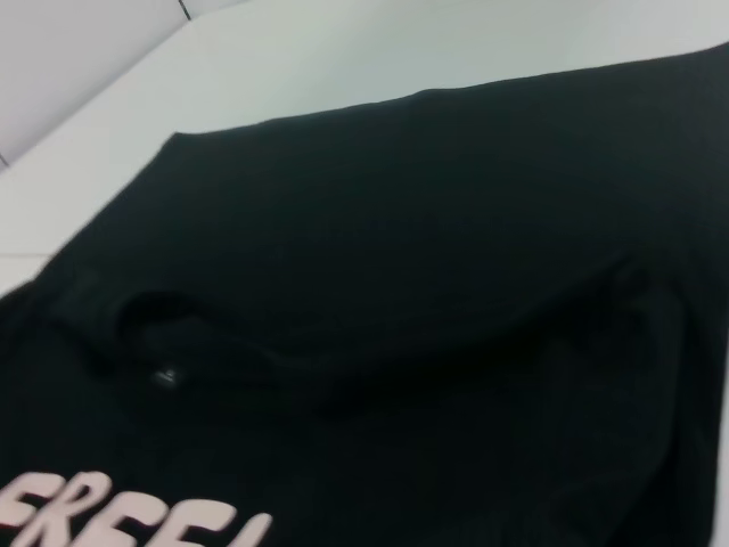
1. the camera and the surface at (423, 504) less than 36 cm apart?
yes
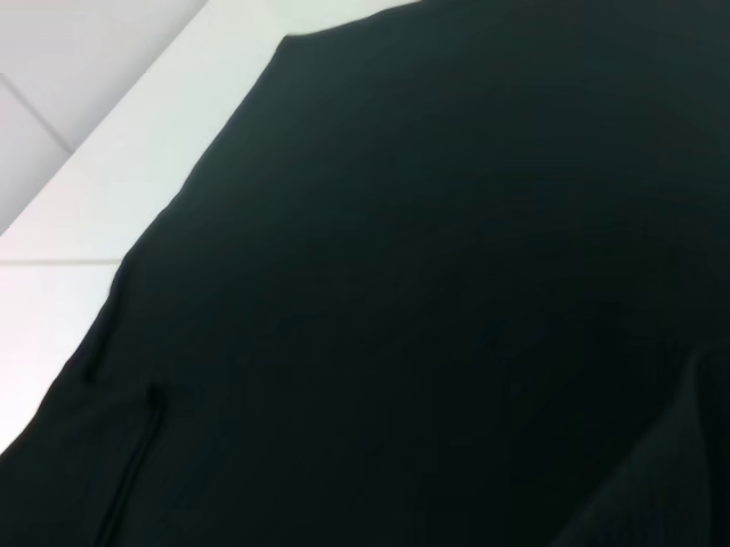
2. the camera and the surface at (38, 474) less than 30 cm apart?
no
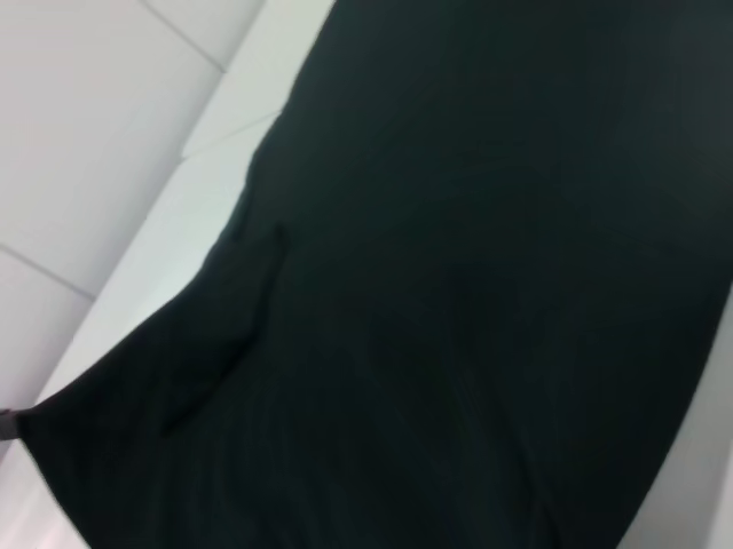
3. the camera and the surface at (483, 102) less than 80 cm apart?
yes
